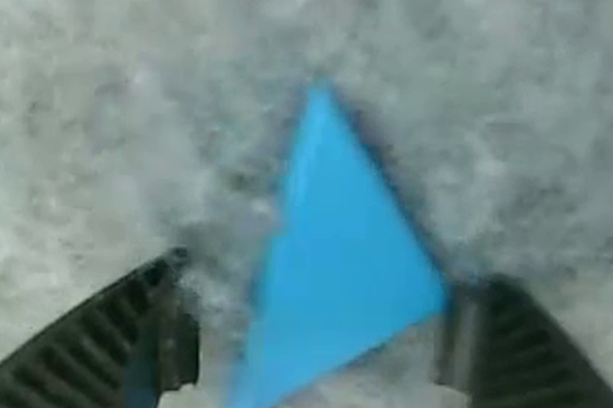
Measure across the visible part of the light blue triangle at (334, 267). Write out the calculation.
Real span ≈ 2.5 cm
Edges: (268, 250), (444, 295)
Span in pixels = sqrt((444 - 268)^2 + (295 - 250)^2) = 182 px
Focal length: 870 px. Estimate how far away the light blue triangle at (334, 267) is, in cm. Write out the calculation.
Distance from the camera = focal length * real span / span in pixels = 870 * 2.5 / 182 = 12.0 cm
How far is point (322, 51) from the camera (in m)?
0.104
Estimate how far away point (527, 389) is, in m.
0.099
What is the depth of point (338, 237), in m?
0.111
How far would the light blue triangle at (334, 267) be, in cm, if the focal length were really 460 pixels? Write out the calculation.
Distance from the camera = focal length * real span / span in pixels = 460 * 2.5 / 182 = 6.3 cm
